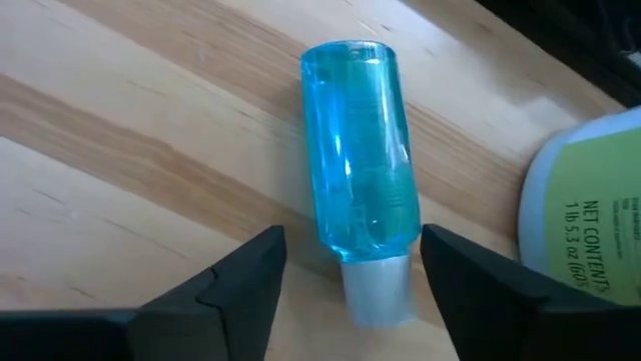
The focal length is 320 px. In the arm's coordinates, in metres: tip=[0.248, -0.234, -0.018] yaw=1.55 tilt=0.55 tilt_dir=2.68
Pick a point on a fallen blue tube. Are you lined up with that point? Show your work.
Fallen blue tube: at (362, 164)
Spot straight below the gripper: (358, 235)
Offset right in the picture ≈ -0.009 m
Offset up in the picture ≈ 0.019 m
Picture right, in the arm's axes = (cos(yaw), sin(yaw)) = (cos(1.55), sin(1.55)) = (0.021, 1.000)
Picture up, in the arm's axes = (-sin(yaw), cos(yaw)) = (-1.000, 0.021)
Move = offset right × picture right + offset up × picture up = -0.009 × (0.021, 1.000) + 0.019 × (-1.000, 0.021) = (-0.019, -0.009) m
New position = tip + move = (0.248, -0.234) + (-0.019, -0.009) = (0.229, -0.243) m
Length of the move = √((-0.019)² + (-0.009)²) = 0.021 m
Lined up (within 0.02 m)? 0.021 ≥ 0.02, so no
